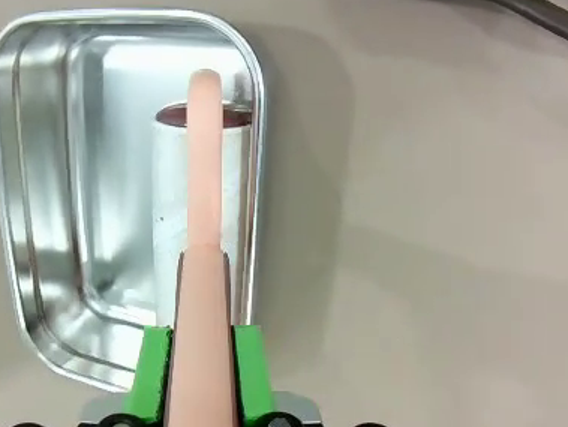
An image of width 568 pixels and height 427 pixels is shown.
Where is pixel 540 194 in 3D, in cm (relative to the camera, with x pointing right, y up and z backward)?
(11.9, 0.9, -23.3)

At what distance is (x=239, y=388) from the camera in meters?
0.12

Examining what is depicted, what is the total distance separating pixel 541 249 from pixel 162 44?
0.21 m

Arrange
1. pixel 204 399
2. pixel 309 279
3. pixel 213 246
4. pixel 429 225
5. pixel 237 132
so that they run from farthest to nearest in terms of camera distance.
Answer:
pixel 309 279, pixel 429 225, pixel 237 132, pixel 213 246, pixel 204 399

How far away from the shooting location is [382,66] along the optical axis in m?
0.23

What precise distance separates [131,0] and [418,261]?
190 millimetres

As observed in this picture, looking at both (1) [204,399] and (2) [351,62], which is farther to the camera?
(2) [351,62]

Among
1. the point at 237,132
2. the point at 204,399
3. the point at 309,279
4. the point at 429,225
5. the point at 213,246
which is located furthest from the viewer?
the point at 309,279

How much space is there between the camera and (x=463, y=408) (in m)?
0.28

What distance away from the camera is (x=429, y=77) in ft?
0.75

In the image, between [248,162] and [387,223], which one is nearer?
[248,162]

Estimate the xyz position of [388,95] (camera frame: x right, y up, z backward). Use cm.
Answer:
(4.7, 5.2, -23.5)

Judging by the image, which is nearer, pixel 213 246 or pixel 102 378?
pixel 213 246

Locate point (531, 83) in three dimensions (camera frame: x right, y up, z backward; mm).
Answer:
(110, 57, -218)

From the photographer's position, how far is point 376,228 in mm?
258

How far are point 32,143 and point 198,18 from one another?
0.12m

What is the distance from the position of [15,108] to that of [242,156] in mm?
116

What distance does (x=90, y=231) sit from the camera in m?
0.29

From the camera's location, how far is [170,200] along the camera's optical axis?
0.670 feet

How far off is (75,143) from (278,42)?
0.398ft

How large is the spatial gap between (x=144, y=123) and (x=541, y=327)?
9.00 inches

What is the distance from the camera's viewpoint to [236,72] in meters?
0.24

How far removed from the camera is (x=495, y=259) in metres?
0.25
